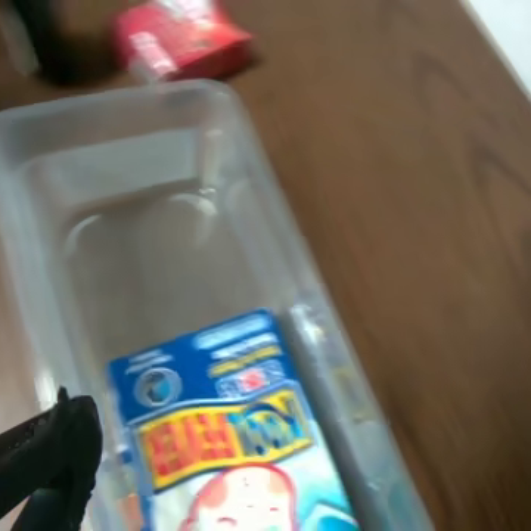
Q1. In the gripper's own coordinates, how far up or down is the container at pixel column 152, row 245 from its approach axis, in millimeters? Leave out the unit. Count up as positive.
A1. -57

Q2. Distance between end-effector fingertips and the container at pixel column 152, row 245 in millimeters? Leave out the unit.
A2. 278

